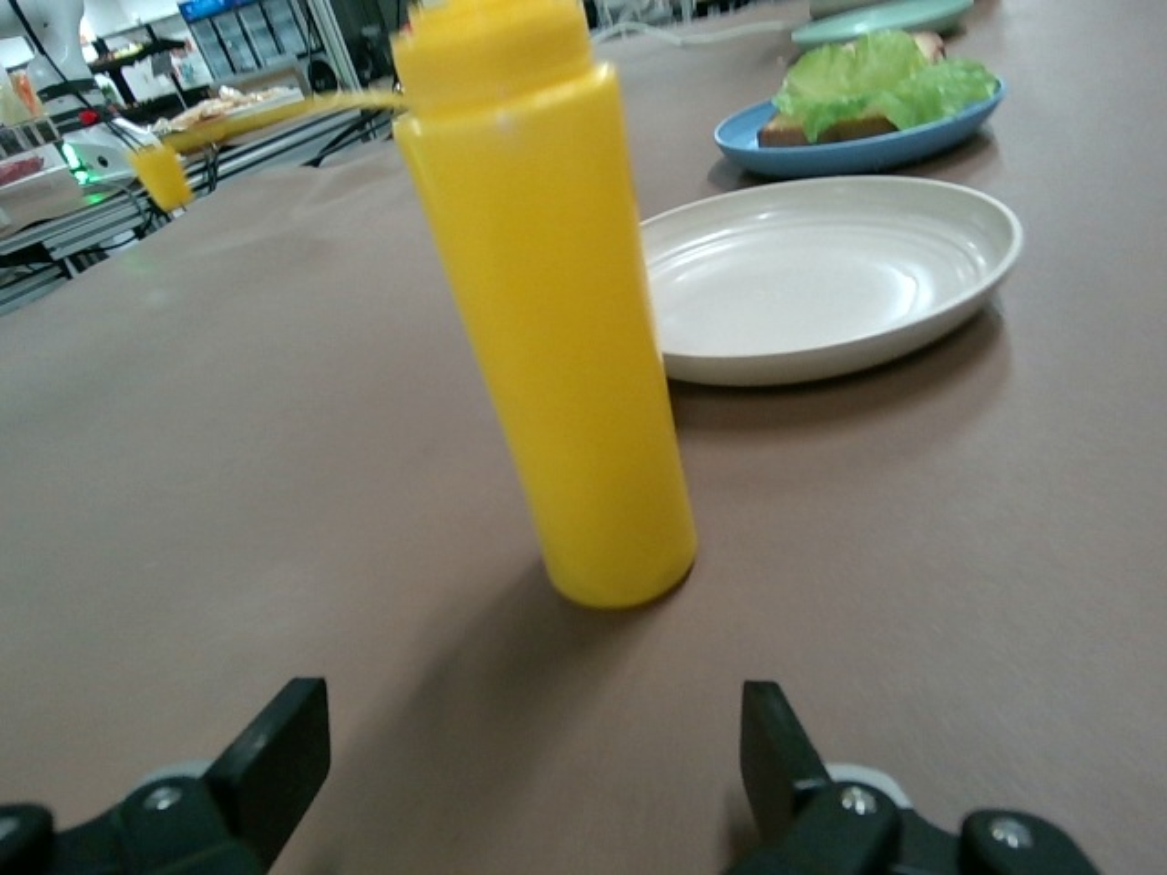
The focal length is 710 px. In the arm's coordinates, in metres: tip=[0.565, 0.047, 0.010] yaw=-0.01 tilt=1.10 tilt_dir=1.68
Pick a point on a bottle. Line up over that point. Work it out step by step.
Bottle: pixel (547, 308)
Where the gripper would land: (558, 733)
Offset right in the picture ≈ 0.023 m
Offset up in the picture ≈ 0.033 m
Picture right, in the arm's axes = (cos(yaw), sin(yaw)) = (cos(-0.01), sin(-0.01)) = (1.000, -0.010)
Picture up, in the arm's axes = (-sin(yaw), cos(yaw)) = (0.010, 1.000)
Move = offset right * picture right + offset up * picture up = 0.023 * (1.000, -0.010) + 0.033 * (0.010, 1.000) = (0.023, 0.033) m
Goal = tip + move = (0.565, 0.047) + (0.023, 0.033) = (0.588, 0.080) m
Distance to move = sqrt(0.023^2 + 0.033^2) = 0.040 m
Lined up already (within 0.02 m)? 0.040 >= 0.02, so no
